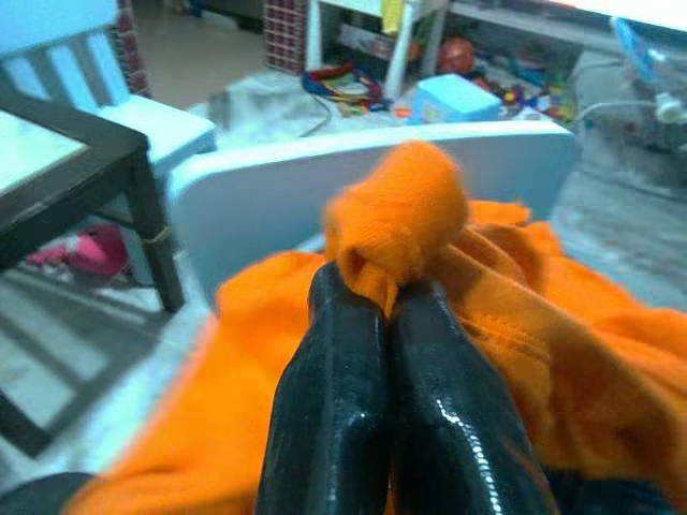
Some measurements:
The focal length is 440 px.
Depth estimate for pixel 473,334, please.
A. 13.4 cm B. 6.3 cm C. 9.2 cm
C. 9.2 cm
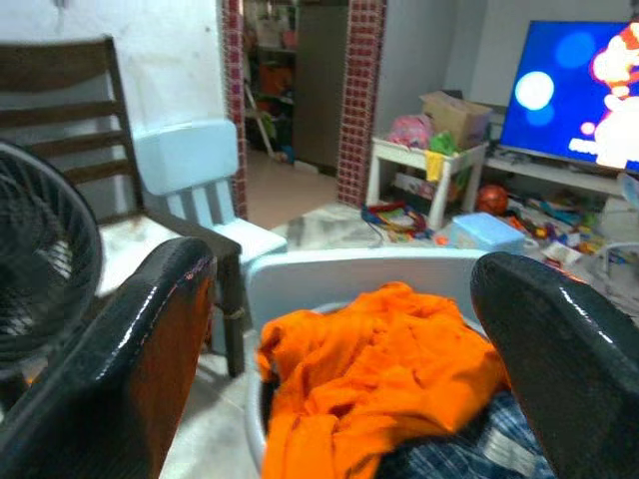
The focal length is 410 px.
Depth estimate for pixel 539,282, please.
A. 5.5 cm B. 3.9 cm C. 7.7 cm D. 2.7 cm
C. 7.7 cm
